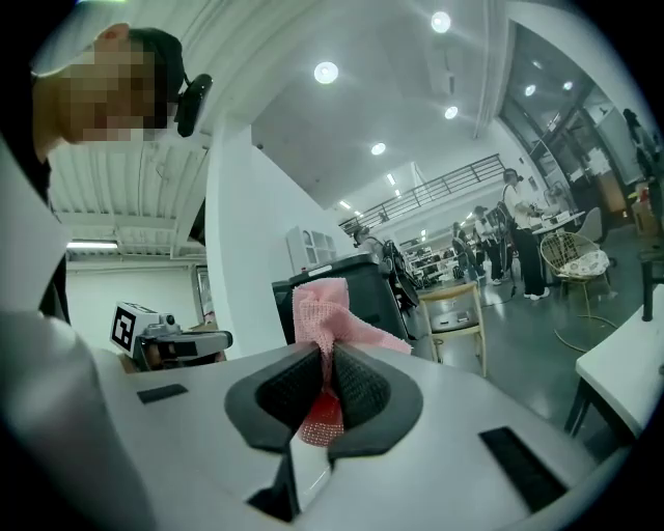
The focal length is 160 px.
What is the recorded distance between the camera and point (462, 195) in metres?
4.056

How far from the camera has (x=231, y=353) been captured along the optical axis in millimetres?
606

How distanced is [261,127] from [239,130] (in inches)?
107.20

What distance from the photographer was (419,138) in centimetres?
369.3

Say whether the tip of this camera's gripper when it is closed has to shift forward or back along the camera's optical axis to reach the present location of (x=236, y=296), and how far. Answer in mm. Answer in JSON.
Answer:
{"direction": "forward", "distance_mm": 524}

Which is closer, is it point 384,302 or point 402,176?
point 384,302

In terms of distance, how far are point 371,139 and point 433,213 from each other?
3183mm

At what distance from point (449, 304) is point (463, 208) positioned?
17.037 feet

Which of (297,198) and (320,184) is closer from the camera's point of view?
(297,198)

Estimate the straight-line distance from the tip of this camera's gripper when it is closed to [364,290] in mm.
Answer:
702

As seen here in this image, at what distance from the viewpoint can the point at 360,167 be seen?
4452 millimetres

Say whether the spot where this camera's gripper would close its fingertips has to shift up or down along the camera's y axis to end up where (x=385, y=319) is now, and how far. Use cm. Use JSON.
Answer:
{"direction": "down", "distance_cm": 22.7}

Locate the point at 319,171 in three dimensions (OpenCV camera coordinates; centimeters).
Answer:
(-34.3, -266.7, 416.6)

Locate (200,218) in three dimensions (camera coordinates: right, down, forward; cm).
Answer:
(-191.9, -66.7, 187.9)

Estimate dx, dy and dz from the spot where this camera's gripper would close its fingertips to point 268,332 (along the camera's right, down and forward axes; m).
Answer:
(-0.297, 0.282, 0.590)

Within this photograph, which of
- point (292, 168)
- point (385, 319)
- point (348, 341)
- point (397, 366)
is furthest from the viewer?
point (292, 168)

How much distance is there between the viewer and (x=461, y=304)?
0.888 meters

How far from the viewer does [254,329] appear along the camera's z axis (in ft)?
2.133

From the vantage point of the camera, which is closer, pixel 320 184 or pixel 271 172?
pixel 271 172

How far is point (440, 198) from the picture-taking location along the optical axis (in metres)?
4.528

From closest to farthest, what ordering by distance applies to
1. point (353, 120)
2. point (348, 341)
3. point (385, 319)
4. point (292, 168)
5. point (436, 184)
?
point (348, 341), point (385, 319), point (353, 120), point (292, 168), point (436, 184)

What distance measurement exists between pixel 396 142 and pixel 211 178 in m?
5.140

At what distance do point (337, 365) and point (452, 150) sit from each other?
6836 mm

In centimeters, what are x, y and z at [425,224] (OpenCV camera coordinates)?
(337.1, -138.4, 499.3)

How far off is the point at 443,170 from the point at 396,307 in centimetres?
596.4

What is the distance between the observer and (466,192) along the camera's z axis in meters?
3.928

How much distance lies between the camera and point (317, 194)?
4685mm
